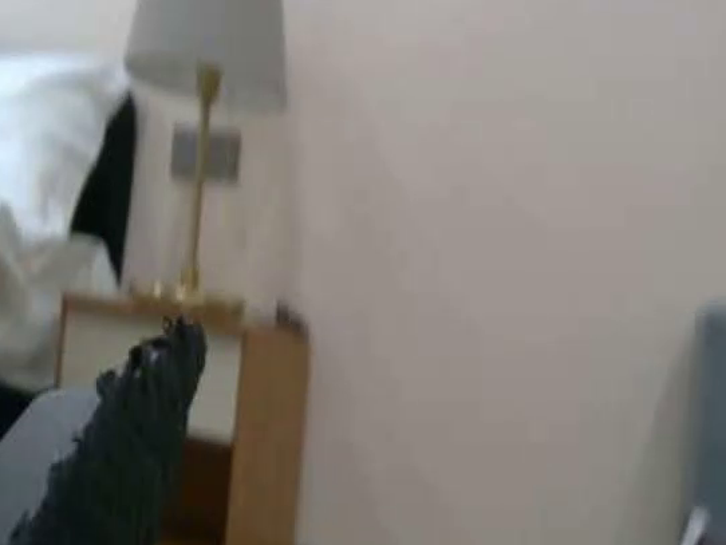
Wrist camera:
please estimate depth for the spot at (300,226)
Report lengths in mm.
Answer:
Roughly 1560 millimetres
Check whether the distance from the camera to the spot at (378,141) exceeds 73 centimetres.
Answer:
Yes
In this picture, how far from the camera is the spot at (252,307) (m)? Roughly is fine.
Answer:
Roughly 1.58 metres
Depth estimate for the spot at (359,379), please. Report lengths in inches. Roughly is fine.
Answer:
Roughly 58 inches
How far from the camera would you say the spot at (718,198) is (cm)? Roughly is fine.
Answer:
Roughly 129 centimetres
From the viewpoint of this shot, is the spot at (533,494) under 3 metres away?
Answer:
Yes
